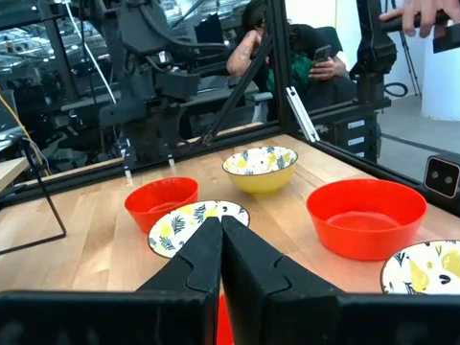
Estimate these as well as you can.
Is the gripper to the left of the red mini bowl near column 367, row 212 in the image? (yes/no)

yes

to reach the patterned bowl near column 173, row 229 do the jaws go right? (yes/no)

no

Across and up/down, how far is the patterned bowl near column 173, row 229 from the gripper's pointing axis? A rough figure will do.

left 3 cm, down 15 cm

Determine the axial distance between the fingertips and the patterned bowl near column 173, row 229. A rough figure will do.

26 cm

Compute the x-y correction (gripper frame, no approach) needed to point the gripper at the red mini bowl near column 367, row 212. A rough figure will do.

right 21 cm, down 12 cm

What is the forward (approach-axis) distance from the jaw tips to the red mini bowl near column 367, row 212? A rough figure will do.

26 cm

